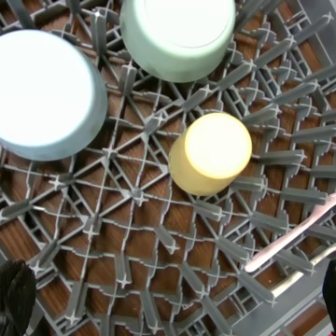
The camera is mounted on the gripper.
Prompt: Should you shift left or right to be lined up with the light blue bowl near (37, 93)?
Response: left

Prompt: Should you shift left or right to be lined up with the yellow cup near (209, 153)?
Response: right

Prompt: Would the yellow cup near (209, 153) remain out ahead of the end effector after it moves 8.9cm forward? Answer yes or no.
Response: Yes.

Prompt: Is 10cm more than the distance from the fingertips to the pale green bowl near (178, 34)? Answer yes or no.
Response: No.

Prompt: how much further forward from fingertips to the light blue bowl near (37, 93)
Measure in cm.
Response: 17.8

